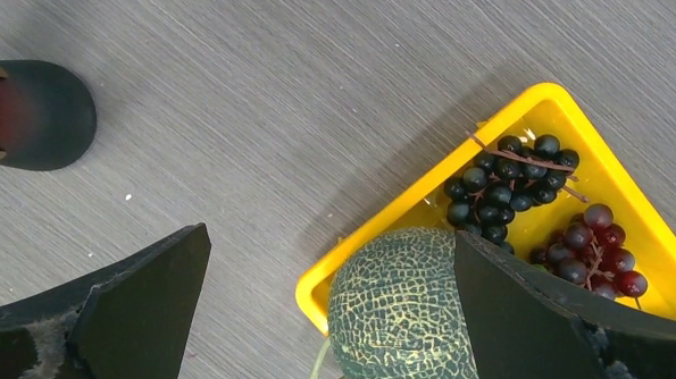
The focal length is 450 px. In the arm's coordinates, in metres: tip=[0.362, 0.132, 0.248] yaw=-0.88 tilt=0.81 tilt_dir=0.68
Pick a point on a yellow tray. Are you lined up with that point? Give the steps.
Yellow tray: at (543, 110)
Going straight down, the gripper lands at: (328, 190)
Gap right in the picture ≈ 0.159 m
Gap up in the picture ≈ 0.064 m
Picture right, in the arm's axes = (cos(yaw), sin(yaw)) = (cos(-0.88), sin(-0.88)) = (0.637, -0.771)
Picture up, in the arm's axes = (-sin(yaw), cos(yaw)) = (0.771, 0.637)
Move = gap right · picture right + gap up · picture up = 0.159 · (0.637, -0.771) + 0.064 · (0.771, 0.637) = (0.151, -0.082) m
New position = tip + move = (0.362, 0.132) + (0.151, -0.082) = (0.513, 0.050) m
Length of the move = √(0.151² + (-0.082)²) = 0.172 m
Lined up (within 0.02 m)? 0.172 ≥ 0.02, so no
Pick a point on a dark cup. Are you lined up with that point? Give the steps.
Dark cup: at (33, 108)
Going straight down, the gripper lands at: (328, 190)
Gap right in the picture ≈ -0.201 m
Gap up in the picture ≈ 0.060 m
Picture right, in the arm's axes = (cos(yaw), sin(yaw)) = (cos(-0.88), sin(-0.88)) = (0.637, -0.771)
Picture up, in the arm's axes = (-sin(yaw), cos(yaw)) = (0.771, 0.637)
Move = gap right · picture right + gap up · picture up = -0.201 · (0.637, -0.771) + 0.060 · (0.771, 0.637) = (-0.082, 0.193) m
New position = tip + move = (0.362, 0.132) + (-0.082, 0.193) = (0.280, 0.325) m
Length of the move = √((-0.082)² + 0.193²) = 0.210 m
Lined up (within 0.02 m)? 0.210 ≥ 0.02, so no
